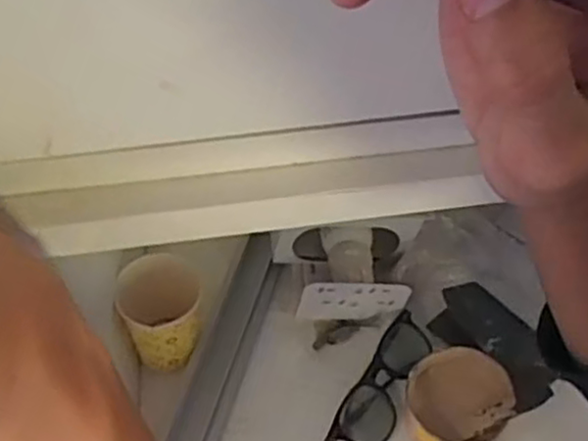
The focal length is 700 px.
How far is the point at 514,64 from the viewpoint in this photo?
14.1cm

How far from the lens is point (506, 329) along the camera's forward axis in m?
0.600

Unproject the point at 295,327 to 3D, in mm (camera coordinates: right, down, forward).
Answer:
(2, 99, 650)

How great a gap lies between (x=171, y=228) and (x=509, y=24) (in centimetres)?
18.6

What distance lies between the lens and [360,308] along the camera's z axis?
24.37 inches

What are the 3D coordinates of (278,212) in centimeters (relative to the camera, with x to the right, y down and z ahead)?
(-0.6, -0.4, 29.5)

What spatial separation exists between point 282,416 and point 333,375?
2.29 inches

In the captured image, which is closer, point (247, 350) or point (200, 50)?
point (200, 50)

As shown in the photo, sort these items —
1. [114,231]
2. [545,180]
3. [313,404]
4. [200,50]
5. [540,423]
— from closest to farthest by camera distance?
[545,180], [200,50], [114,231], [540,423], [313,404]

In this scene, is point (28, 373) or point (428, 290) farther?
point (428, 290)

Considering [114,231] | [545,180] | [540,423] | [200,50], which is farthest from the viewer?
[540,423]

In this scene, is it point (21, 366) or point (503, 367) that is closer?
point (21, 366)

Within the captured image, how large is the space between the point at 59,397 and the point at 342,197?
13.3 centimetres

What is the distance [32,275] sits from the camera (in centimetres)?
23.5

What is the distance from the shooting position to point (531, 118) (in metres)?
0.149

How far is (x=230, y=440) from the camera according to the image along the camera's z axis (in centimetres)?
58.0

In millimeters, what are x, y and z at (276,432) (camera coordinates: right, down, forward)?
(-13, 174, 579)

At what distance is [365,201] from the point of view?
11.70 inches

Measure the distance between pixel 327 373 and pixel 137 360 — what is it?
163mm

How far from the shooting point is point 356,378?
61.1cm

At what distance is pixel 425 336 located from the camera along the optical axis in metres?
0.623

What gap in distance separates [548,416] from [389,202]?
321 mm

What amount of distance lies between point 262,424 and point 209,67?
1.354 feet
